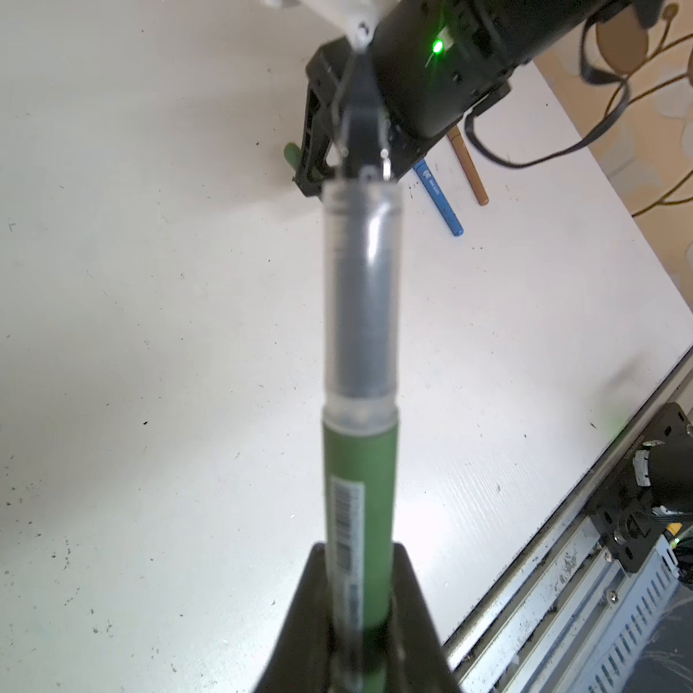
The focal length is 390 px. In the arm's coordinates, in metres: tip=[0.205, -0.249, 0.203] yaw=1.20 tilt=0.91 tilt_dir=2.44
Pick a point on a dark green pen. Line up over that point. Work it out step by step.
Dark green pen: pixel (357, 480)
Where the gripper would land: (245, 534)
Gap right in the image: about -0.017 m (as if seen from straight overhead; perspective puts the point's pixel right of the landing spot)
Gap up in the image: about 0.017 m
Image right, in the arm's axes = (cos(yaw), sin(yaw)) = (cos(1.20), sin(1.20)) = (0.362, 0.932)
Image up, in the arm's axes = (-sin(yaw), cos(yaw)) = (-0.932, 0.362)
Move = gap right * image right + gap up * image up = -0.017 * (0.362, 0.932) + 0.017 * (-0.932, 0.362) = (-0.022, -0.010) m
Goal = tip + move = (0.205, -0.249) + (-0.022, -0.010) = (0.183, -0.259) m
Distance to move = sqrt((-0.022)^2 + (-0.010)^2) = 0.024 m
Lined up to begin with (within 0.02 m)? 0.024 >= 0.02, so no
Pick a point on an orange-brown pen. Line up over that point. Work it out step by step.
Orange-brown pen: pixel (468, 171)
Where the gripper would land: (245, 534)
Gap right in the image: about 0.209 m
Gap up in the image: about 0.345 m
Image right, in the arm's axes = (cos(yaw), sin(yaw)) = (cos(1.20), sin(1.20)) = (0.362, 0.932)
Image up, in the arm's axes = (-sin(yaw), cos(yaw)) = (-0.932, 0.362)
Move = gap right * image right + gap up * image up = 0.209 * (0.362, 0.932) + 0.345 * (-0.932, 0.362) = (-0.246, 0.320) m
Goal = tip + move = (0.205, -0.249) + (-0.246, 0.320) = (-0.041, 0.071) m
Distance to move = sqrt((-0.246)^2 + 0.320^2) = 0.404 m
Lined up to begin with (within 0.02 m)? 0.404 >= 0.02, so no
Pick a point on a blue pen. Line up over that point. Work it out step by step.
Blue pen: pixel (438, 201)
Where the gripper would land: (245, 534)
Gap right in the image: about 0.166 m
Gap up in the image: about 0.294 m
Image right, in the arm's axes = (cos(yaw), sin(yaw)) = (cos(1.20), sin(1.20)) = (0.362, 0.932)
Image up, in the arm's axes = (-sin(yaw), cos(yaw)) = (-0.932, 0.362)
Move = gap right * image right + gap up * image up = 0.166 * (0.362, 0.932) + 0.294 * (-0.932, 0.362) = (-0.214, 0.261) m
Goal = tip + move = (0.205, -0.249) + (-0.214, 0.261) = (-0.009, 0.012) m
Distance to move = sqrt((-0.214)^2 + 0.261^2) = 0.338 m
Lined up to begin with (within 0.02 m)? 0.338 >= 0.02, so no
